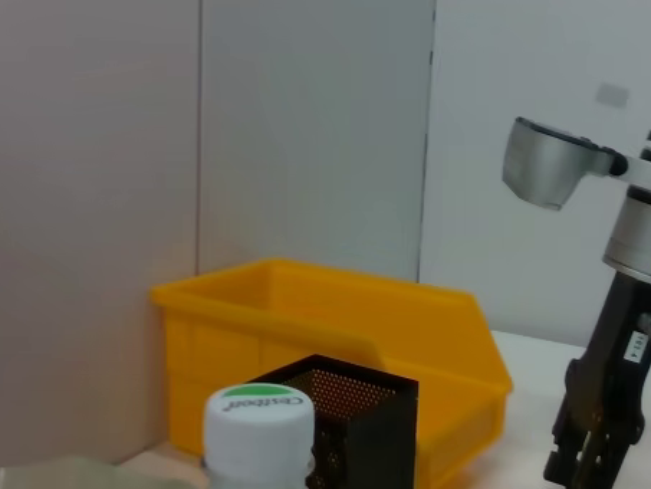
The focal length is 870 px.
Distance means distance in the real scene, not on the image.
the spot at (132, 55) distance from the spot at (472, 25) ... 0.481 m
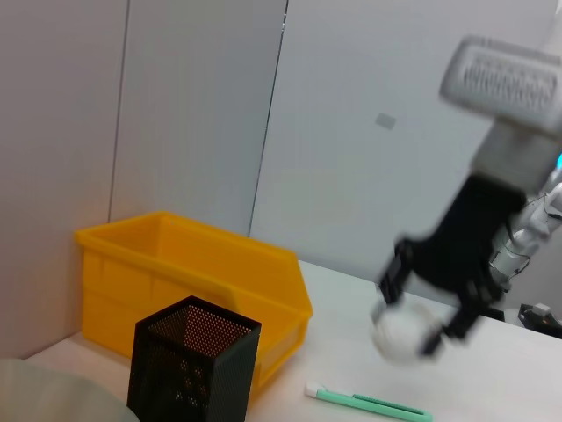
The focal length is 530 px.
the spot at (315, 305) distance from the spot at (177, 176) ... 0.265 m
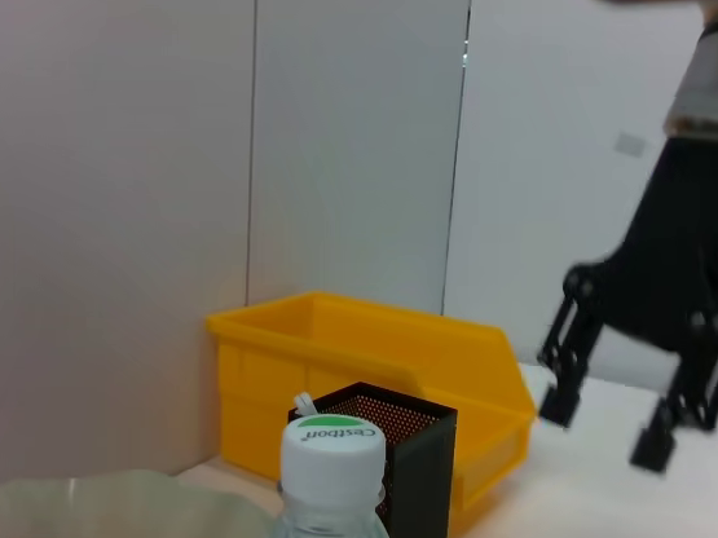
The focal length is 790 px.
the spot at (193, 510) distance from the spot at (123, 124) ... 0.241 m
